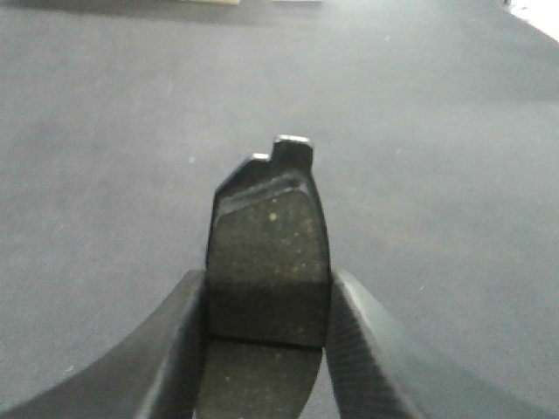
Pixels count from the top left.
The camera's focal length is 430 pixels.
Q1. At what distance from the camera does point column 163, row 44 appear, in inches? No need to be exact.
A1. 30 in

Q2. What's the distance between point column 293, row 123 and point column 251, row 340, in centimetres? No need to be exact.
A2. 52 cm

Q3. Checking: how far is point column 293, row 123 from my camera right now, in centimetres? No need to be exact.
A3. 61 cm

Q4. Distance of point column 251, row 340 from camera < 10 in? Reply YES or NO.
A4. YES

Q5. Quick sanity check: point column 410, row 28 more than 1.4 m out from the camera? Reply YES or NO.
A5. NO

